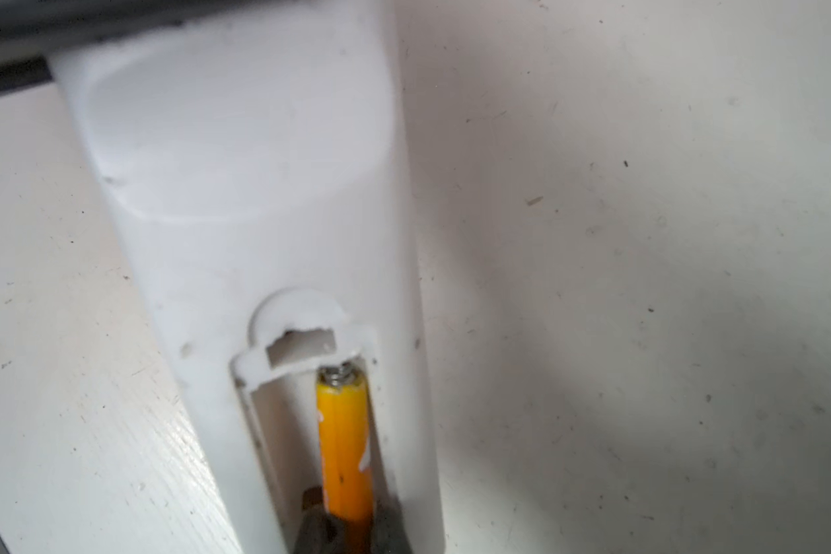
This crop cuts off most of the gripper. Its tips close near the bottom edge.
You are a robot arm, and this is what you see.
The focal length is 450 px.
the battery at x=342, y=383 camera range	0.083 meters
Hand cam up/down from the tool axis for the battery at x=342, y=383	up
